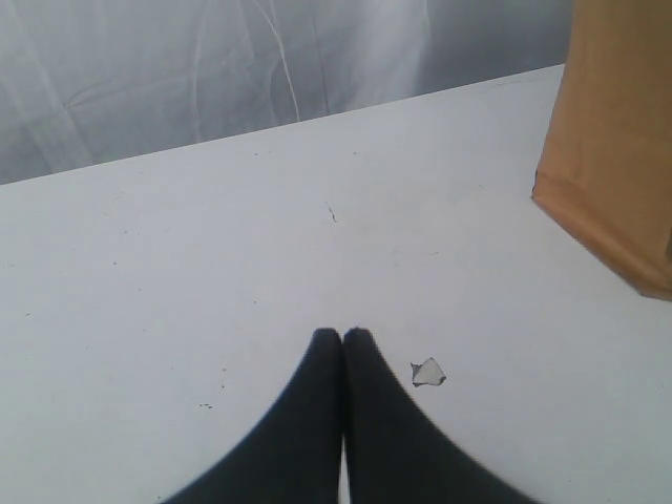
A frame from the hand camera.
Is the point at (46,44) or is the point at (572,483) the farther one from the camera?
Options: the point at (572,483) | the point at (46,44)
the point at (46,44)
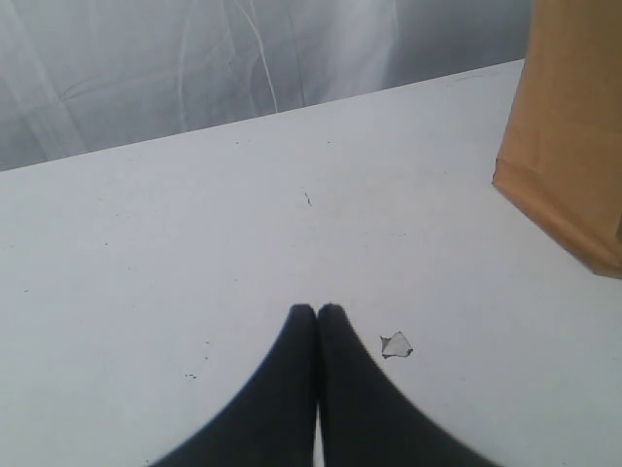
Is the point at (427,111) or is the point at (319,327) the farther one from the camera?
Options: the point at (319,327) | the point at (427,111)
the point at (427,111)
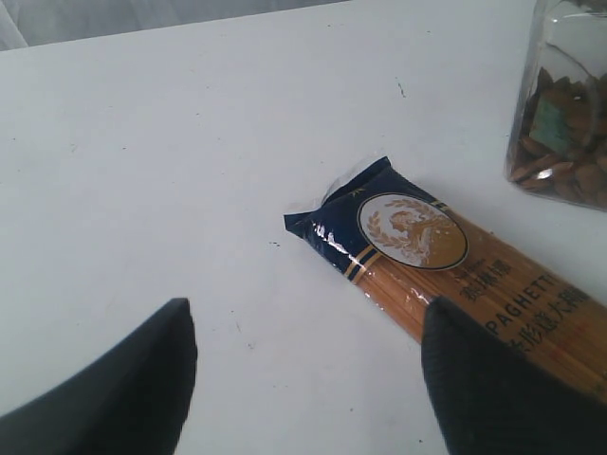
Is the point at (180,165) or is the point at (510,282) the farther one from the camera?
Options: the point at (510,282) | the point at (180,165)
the point at (180,165)
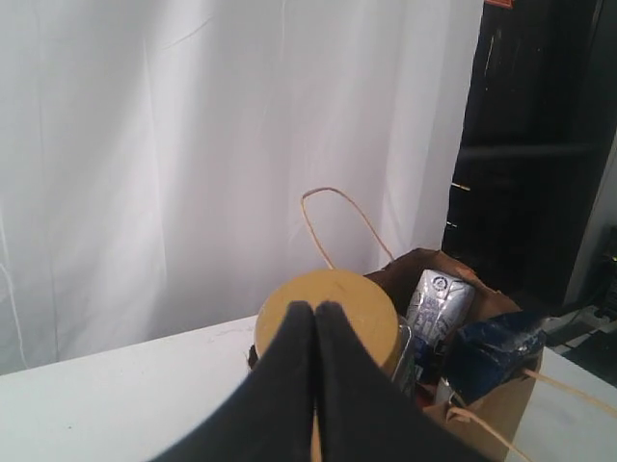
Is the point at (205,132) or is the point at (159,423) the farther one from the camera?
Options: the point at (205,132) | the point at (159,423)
the point at (205,132)
